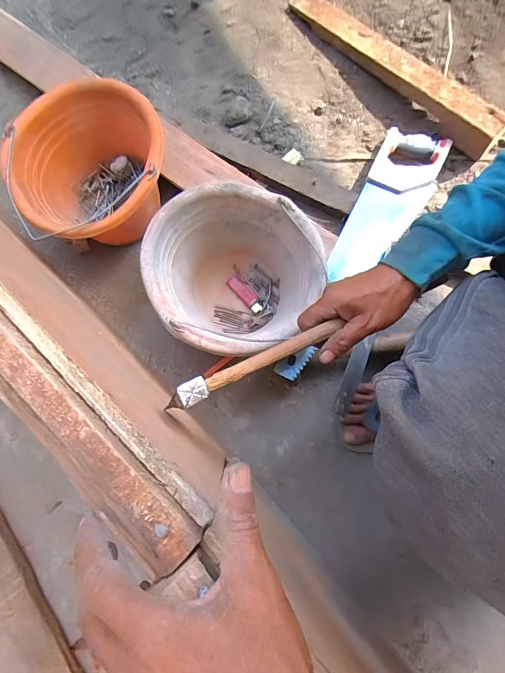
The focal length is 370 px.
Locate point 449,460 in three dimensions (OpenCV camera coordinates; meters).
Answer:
(0.103, 0.065, 0.194)

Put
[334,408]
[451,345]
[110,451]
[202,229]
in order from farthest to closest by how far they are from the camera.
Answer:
[202,229] > [334,408] > [451,345] > [110,451]

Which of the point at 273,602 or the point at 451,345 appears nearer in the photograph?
the point at 273,602

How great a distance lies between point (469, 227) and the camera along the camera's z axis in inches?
13.87

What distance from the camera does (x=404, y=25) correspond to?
2.406 feet

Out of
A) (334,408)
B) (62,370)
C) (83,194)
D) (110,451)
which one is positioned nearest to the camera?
(110,451)

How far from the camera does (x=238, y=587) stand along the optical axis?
17.9 centimetres

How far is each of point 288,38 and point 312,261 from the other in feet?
1.792

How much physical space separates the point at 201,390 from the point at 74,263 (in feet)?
1.612

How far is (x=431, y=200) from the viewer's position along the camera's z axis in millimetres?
708

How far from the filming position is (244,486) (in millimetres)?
205

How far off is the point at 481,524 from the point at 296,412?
472 mm

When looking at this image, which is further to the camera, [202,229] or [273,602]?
[202,229]

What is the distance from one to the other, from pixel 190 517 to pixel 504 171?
15.76 inches

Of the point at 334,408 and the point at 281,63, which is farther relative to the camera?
the point at 281,63

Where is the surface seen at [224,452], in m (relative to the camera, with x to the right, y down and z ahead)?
(-0.047, 0.196, 0.628)

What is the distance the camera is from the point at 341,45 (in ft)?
2.369

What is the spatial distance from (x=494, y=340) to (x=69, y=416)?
0.294 m

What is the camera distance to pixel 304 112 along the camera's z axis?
2.442ft

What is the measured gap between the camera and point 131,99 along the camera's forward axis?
592mm

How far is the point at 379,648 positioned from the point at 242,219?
69.7 cm

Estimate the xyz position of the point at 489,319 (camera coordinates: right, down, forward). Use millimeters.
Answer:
(188, -13, 294)

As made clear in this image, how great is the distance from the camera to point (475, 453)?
18.9 cm
